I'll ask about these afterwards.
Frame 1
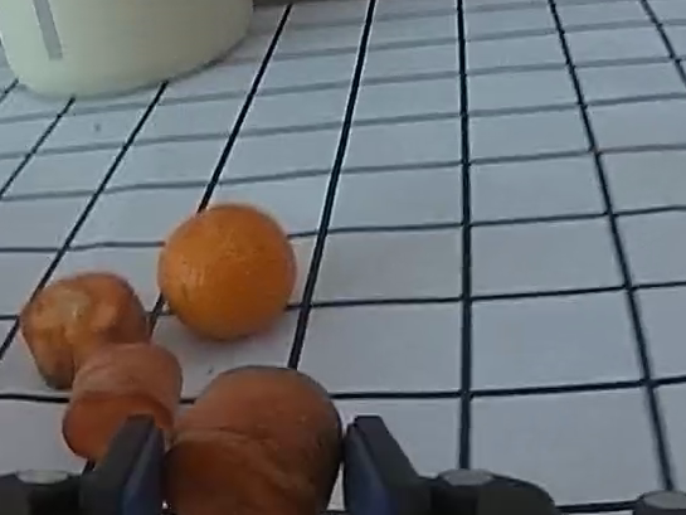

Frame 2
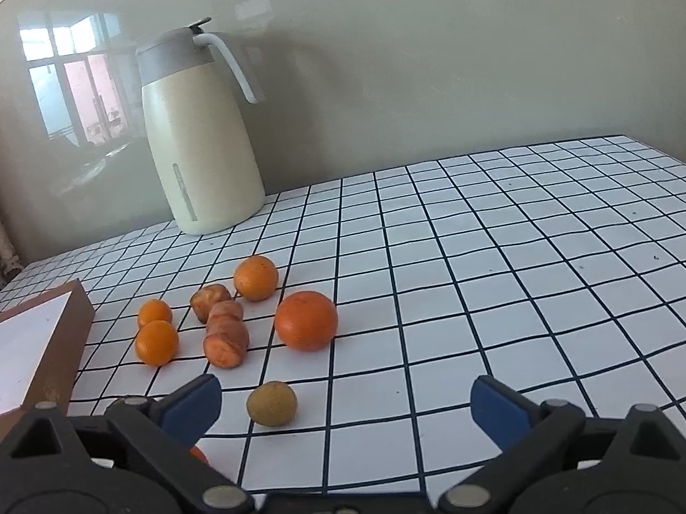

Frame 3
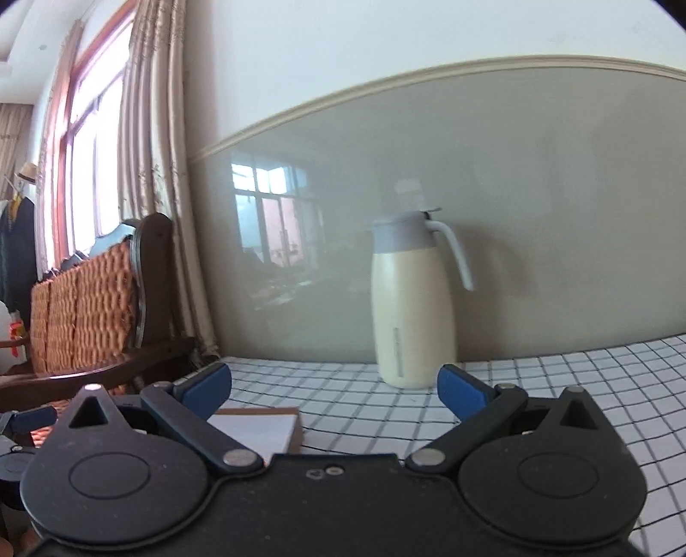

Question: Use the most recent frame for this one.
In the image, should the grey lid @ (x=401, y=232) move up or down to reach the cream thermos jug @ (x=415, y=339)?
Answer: Down

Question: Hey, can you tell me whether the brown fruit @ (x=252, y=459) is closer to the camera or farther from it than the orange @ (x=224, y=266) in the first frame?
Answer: Closer

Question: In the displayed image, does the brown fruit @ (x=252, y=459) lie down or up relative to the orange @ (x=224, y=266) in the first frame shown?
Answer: Down

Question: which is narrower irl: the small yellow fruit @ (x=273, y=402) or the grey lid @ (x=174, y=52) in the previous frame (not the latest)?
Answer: The small yellow fruit

